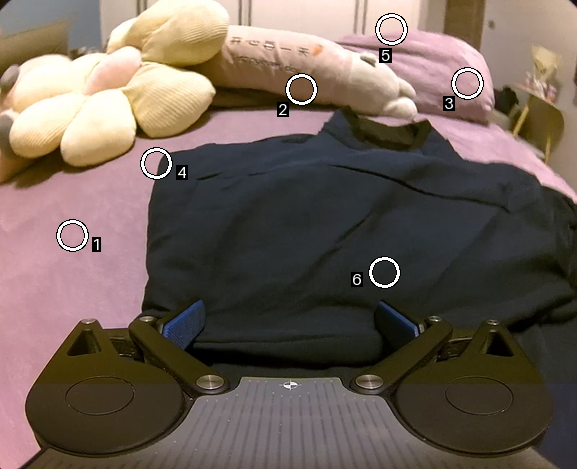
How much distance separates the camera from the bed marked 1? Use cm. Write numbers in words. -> Twenty-two centimetres
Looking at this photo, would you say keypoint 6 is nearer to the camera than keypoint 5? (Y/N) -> Y
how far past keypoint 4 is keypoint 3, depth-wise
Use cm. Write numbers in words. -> Eighteen centimetres
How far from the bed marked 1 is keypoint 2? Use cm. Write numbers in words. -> Forty-six centimetres
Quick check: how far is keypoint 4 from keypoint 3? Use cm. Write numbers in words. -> Seventy-four centimetres
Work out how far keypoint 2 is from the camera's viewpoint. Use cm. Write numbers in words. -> Forty-seven centimetres
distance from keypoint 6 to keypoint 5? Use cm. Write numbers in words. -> Two hundred six centimetres
